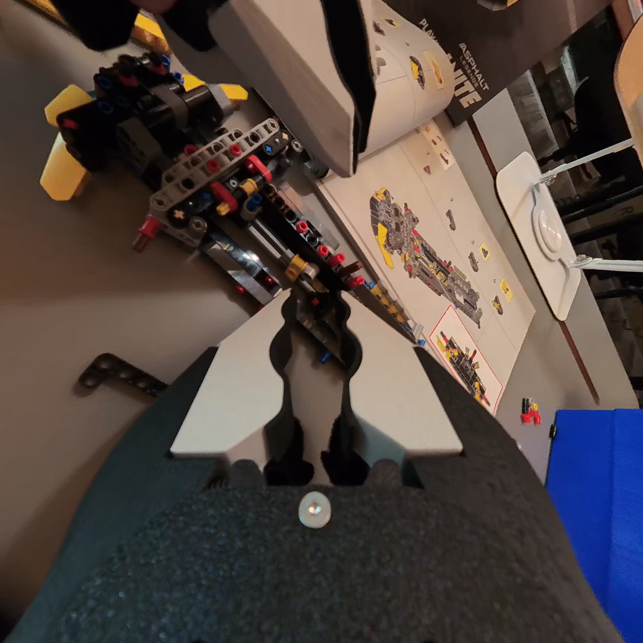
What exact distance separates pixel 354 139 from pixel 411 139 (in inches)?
7.92

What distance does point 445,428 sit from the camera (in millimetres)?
68

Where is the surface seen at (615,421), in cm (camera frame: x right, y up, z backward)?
(30.4, -10.3, -28.4)

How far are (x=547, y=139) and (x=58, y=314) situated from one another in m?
3.604

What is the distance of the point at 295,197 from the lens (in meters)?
0.175

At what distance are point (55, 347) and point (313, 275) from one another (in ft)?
0.378

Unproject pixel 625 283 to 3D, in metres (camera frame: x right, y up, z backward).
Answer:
(1.994, 0.253, -1.805)

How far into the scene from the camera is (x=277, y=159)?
162 mm

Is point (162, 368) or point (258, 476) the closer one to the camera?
point (258, 476)

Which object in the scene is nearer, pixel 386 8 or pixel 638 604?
pixel 638 604

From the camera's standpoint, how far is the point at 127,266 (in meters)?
0.127

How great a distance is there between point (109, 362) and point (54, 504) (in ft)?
0.179

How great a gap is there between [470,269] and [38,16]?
33.3 cm

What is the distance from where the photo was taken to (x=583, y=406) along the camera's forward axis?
382 millimetres

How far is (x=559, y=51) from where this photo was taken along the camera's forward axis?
2.531 m

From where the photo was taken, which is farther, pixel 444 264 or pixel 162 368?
pixel 444 264

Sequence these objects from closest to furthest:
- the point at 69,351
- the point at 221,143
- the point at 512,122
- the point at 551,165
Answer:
the point at 69,351
the point at 221,143
the point at 512,122
the point at 551,165

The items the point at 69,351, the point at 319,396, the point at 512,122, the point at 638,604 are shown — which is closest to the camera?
the point at 69,351

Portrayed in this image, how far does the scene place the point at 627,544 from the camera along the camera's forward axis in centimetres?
22.3

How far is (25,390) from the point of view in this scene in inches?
4.05

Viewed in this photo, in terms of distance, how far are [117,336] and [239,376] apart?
0.252ft

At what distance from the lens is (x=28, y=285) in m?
0.108

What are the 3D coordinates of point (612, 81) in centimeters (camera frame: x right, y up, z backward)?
(126.2, 104.0, -119.3)
